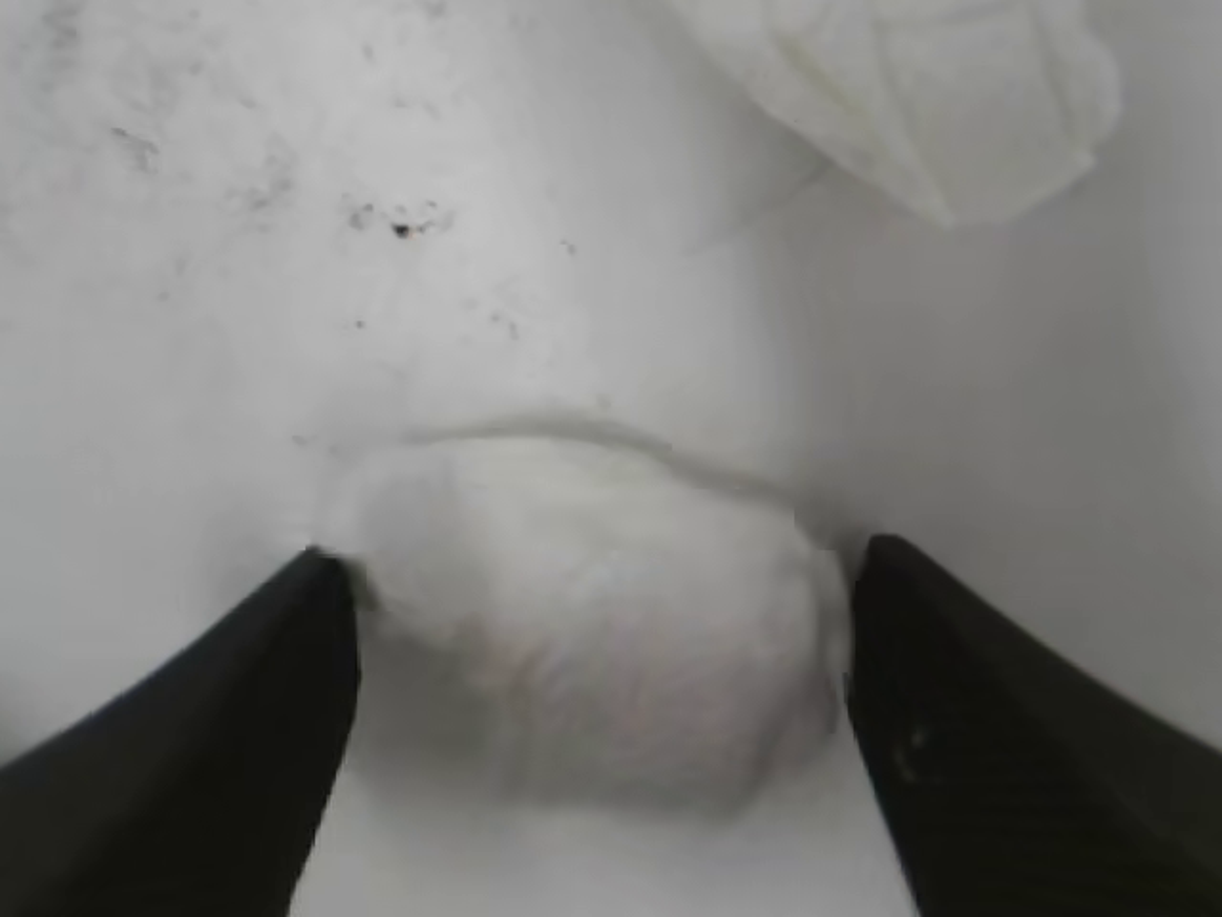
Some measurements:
The real-world width of the waste paper is close to 2.3 in.
